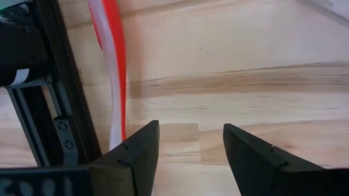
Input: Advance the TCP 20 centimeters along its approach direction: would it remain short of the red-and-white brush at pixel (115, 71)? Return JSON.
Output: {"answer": false}
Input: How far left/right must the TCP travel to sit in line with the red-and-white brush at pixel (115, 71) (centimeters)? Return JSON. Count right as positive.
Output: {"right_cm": -6.9}
